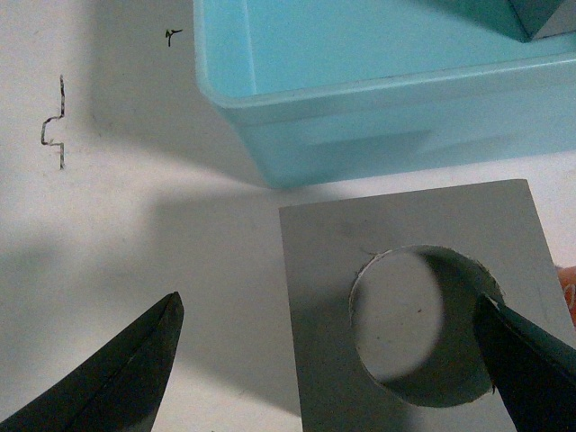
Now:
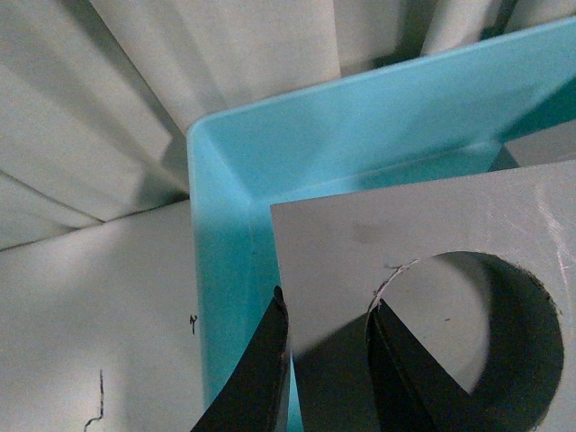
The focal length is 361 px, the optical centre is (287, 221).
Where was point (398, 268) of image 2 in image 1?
moved
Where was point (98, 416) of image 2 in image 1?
[58, 115]
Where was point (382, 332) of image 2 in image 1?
on the gripper
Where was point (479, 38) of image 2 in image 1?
out of view
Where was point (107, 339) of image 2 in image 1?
[69, 48]
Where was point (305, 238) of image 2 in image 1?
moved
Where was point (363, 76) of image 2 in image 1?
out of view
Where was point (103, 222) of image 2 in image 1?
out of view
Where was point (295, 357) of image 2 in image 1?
on the gripper
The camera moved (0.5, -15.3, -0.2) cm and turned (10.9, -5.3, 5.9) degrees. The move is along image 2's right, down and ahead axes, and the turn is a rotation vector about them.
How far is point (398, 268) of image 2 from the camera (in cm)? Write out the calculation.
Same point in image 1: it moved, so can't triangulate
Depth ≈ 8.9 cm
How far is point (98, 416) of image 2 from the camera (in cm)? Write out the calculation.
Same point in image 1: (58, 115)
Lens distortion: small
Without the rotation = (58, 115) rotated by (-10.9, 5.3, -5.9) degrees = (103, 210)
Parallax in y = 210 − 416 = -206 px
Pixels from centre = 210 − 221 = -11 px
Depth = (focal length × move down − pixels from centre × move ahead) / parallax = (361 × (-15.3) − (-11) × (-0.2)) / (-206) = (-5523.3 − 2.2) / (-206) = -5525.5 / (-206) = 26.8 cm
